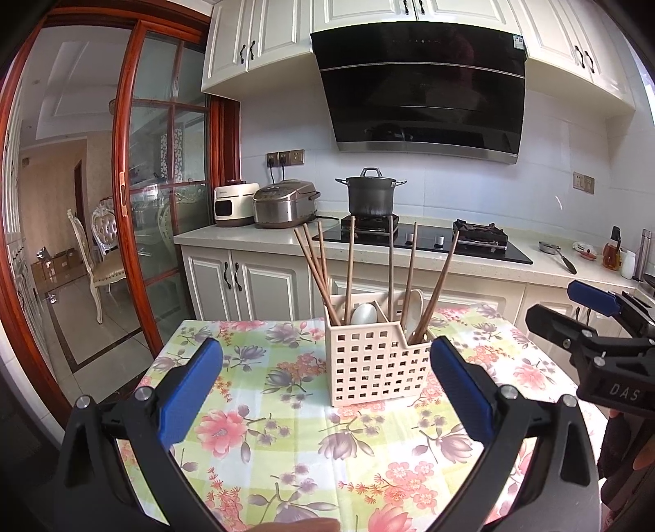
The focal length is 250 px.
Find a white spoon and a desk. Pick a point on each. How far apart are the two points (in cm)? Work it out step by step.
White spoon: pixel (363, 314), depth ≈ 34.3 cm
Desk: pixel (254, 413), depth ≈ 31.5 cm
Difference in the image plane ≈ 21.5 cm
Depth difference = 34.3 − 31.5 = 2.8 cm
Distance = √(difference in the image plane² + depth difference²) = √(21.5² + 2.8²) = 21.7 cm
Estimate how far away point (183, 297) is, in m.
1.435
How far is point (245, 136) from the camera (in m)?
1.455
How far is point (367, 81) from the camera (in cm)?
85.7
